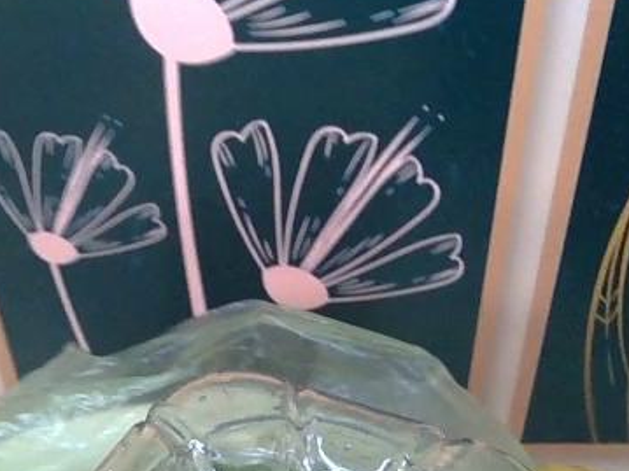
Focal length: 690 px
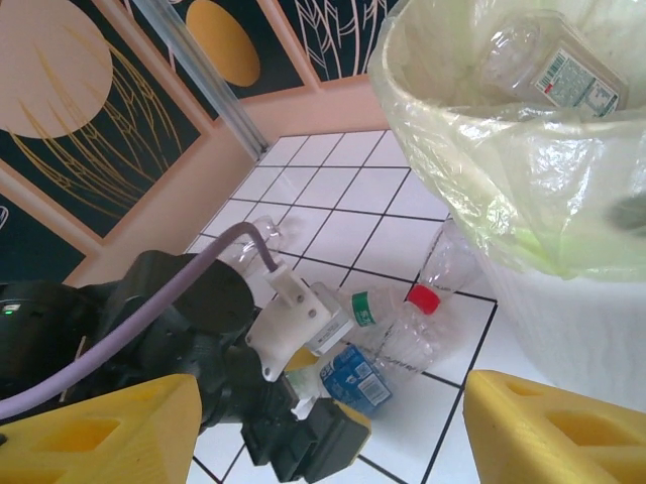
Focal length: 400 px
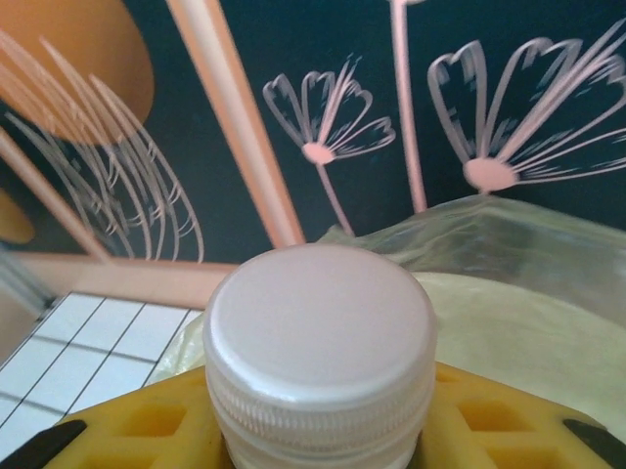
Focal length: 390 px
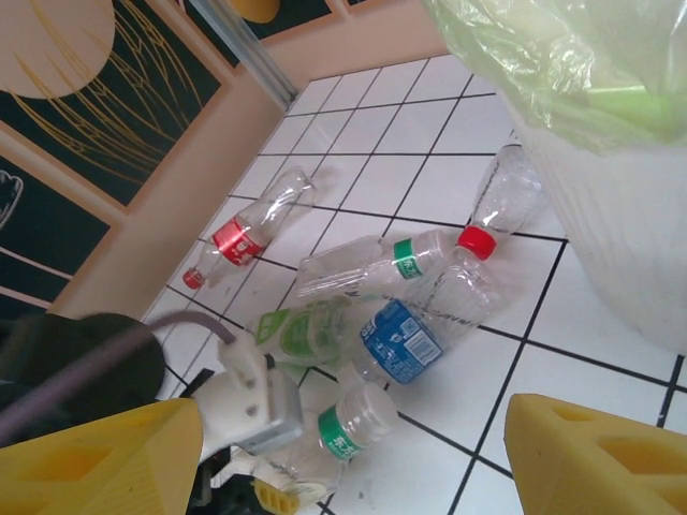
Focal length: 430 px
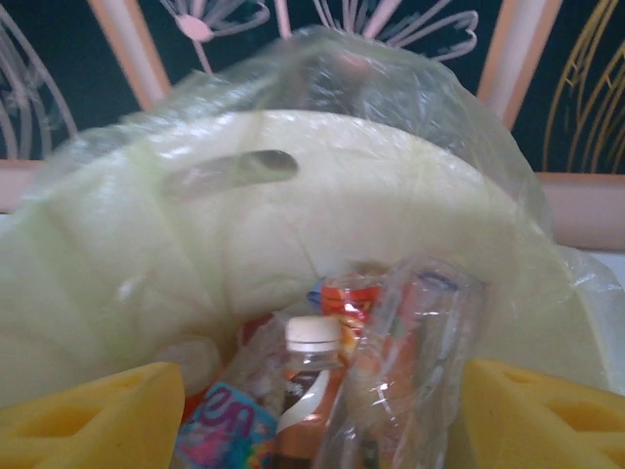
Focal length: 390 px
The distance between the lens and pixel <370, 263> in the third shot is 7.3 cm.
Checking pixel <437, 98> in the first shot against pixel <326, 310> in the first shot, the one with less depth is pixel <437, 98> in the first shot.
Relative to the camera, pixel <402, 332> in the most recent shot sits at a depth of 21.8 cm.
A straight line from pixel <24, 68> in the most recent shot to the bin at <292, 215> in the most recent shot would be 35.0 cm long.
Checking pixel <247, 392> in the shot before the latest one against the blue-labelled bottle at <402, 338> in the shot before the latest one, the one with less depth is pixel <247, 392> in the shot before the latest one.
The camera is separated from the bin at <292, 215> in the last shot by 29.1 cm.
